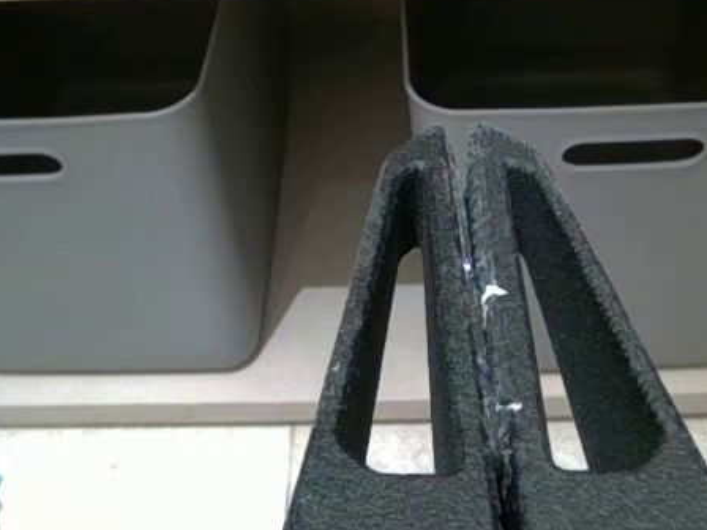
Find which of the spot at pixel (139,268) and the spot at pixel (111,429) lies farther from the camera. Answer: the spot at pixel (111,429)
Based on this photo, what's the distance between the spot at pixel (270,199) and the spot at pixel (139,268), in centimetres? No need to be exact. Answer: around 18 cm
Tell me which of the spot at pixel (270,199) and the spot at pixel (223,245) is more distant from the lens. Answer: the spot at pixel (270,199)
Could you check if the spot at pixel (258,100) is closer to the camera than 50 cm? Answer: nope
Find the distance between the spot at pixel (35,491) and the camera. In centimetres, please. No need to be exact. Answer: around 81 cm
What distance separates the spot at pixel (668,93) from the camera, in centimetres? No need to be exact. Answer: around 89 cm
